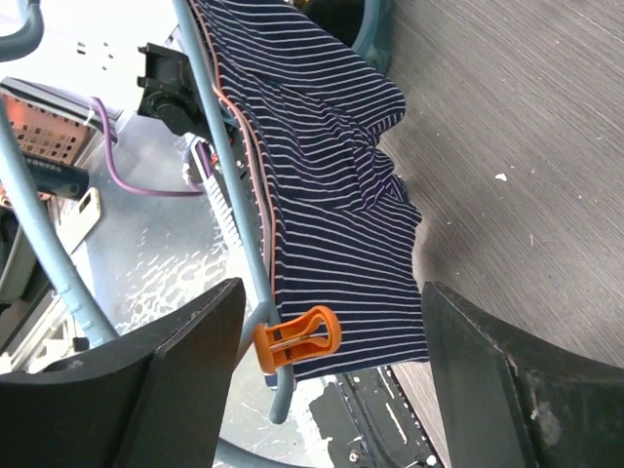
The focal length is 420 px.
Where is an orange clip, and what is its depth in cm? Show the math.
Position in the image: (297, 339)
Edge pixels: (257, 352), (339, 325)
Apparent size = √((339 - 257)² + (352 - 325)²) = 86 px
Real size ≈ 3.2 cm
Distance from the camera = focal length · real size / apparent size = 420 · 3.2 / 86 = 15.6 cm
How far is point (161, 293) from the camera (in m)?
0.654
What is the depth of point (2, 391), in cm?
4.4
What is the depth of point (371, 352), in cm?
23.2
